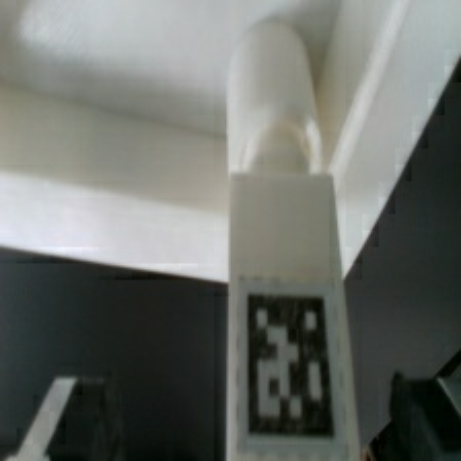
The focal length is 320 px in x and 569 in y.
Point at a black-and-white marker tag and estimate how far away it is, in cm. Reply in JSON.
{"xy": [285, 363], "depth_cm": 8.1}
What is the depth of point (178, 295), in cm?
20.5
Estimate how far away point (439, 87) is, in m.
0.101
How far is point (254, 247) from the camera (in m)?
0.089
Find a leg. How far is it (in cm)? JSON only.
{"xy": [285, 247], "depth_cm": 8.9}
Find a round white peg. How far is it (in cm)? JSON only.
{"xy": [274, 99], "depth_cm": 10.2}
